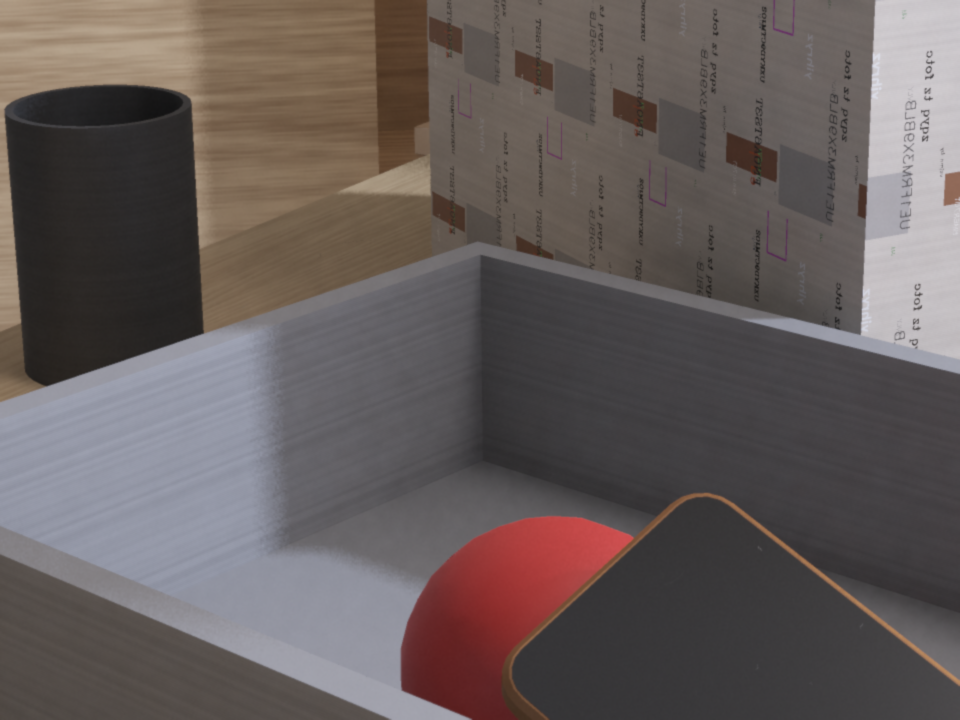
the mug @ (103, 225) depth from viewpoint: 86.5 centimetres
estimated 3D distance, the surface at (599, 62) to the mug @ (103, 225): 18.6 centimetres
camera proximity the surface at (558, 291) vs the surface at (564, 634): the surface at (564, 634)
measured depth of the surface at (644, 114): 81.6 centimetres
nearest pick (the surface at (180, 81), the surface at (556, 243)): the surface at (556, 243)
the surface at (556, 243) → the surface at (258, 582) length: 21.9 centimetres
